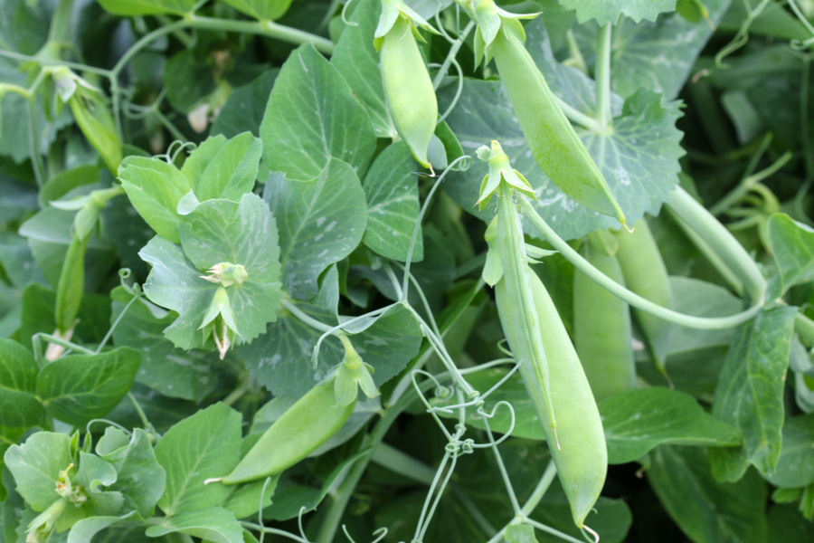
[request] From this photo, how wide is the pea leaf @ (612, 148) (millimetres)?
[reply] 47 mm
[request] How long is the green calyx @ (353, 376) (millimetres)?
[reply] 16 mm
[request] longest dimension the pea leaf @ (612, 148)
Answer in millimetres.
[reply] 69 mm
[request] What gripper opening do I need for the curved pea pod @ (567, 404) (millimetres)?
[reply] 14 mm
